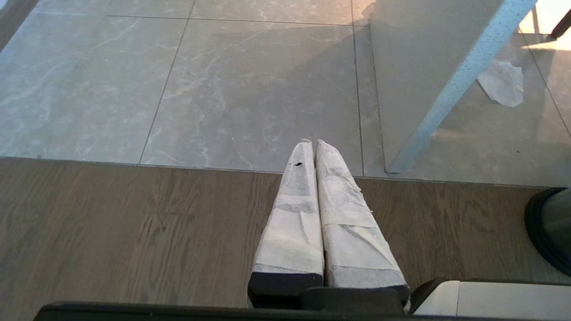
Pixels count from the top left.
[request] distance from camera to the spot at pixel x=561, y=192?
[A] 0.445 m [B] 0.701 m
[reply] B
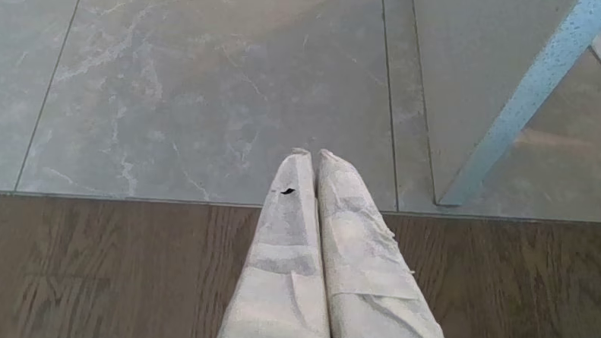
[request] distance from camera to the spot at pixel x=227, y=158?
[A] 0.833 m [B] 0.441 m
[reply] A
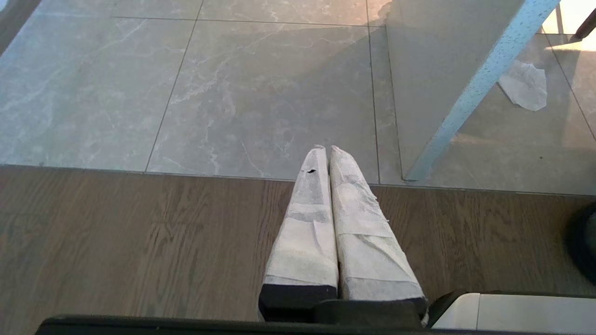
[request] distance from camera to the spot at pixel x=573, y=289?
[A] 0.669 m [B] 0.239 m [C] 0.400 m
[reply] A
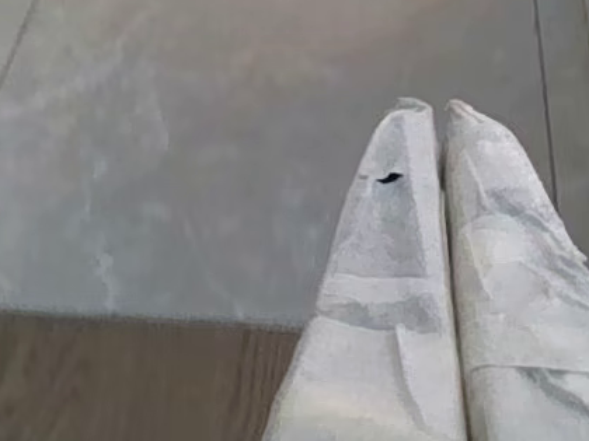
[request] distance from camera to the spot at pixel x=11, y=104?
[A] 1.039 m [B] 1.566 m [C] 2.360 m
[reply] A
